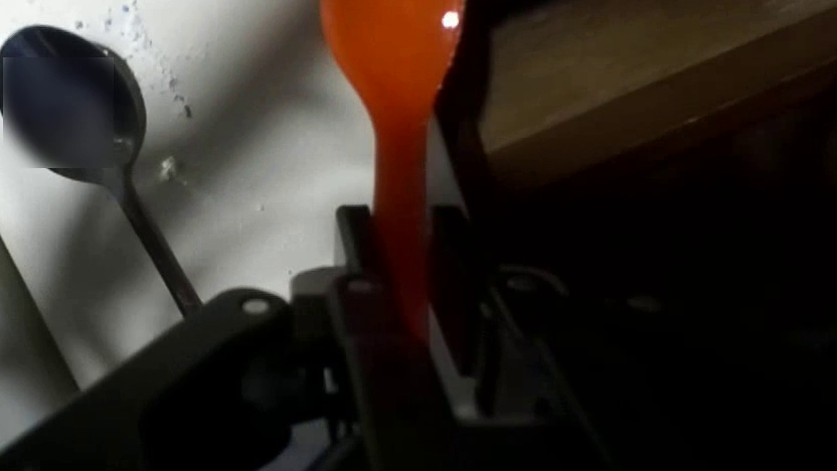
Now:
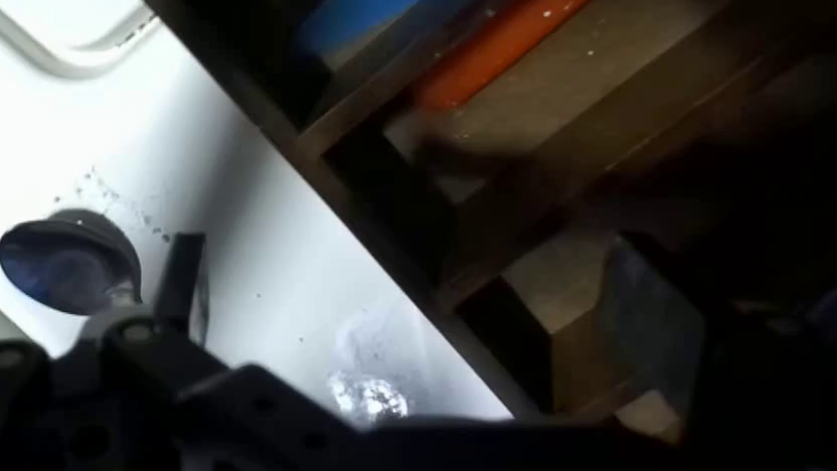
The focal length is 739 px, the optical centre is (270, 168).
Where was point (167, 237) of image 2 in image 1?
[189, 110]
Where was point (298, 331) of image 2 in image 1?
[292, 259]
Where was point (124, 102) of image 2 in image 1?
out of view
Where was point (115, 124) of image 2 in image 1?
out of view
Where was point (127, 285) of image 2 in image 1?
[127, 150]
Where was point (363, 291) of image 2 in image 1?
hidden
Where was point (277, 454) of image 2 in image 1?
on the gripper
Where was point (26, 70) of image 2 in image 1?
out of view
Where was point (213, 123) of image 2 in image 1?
out of view
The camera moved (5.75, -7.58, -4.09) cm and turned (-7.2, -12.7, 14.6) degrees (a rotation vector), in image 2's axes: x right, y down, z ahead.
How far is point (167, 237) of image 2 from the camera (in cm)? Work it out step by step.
In image 1: (189, 110)
Lens distortion: small
Without the rotation = (189, 110) rotated by (7.2, 12.7, -14.6) degrees = (328, 18)
Disparity in y = 18 - 237 = -219 px
Pixels from centre = 18 - 168 = -150 px
Depth = (focal length * move down - pixels from centre * move ahead) / disparity = (739 * (-7.58) - (-150) * (-4.09)) / (-219) = (-5601.62 - 613.5) / (-219) = -6215.12 / (-219) = 28.4 cm
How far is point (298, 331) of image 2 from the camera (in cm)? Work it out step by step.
In image 1: (292, 259)
Lens distortion: small
Without the rotation = (292, 259) rotated by (7.2, 12.7, -14.6) degrees = (469, 138)
Disparity in y = 138 - 331 = -193 px
Pixels from centre = 138 - 168 = -30 px
Depth = (focal length * move down - pixels from centre * move ahead) / disparity = (739 * (-7.58) - (-30) * (-4.09)) / (-193) = (-5601.62 - 122.7) / (-193) = -5724.32 / (-193) = 29.7 cm
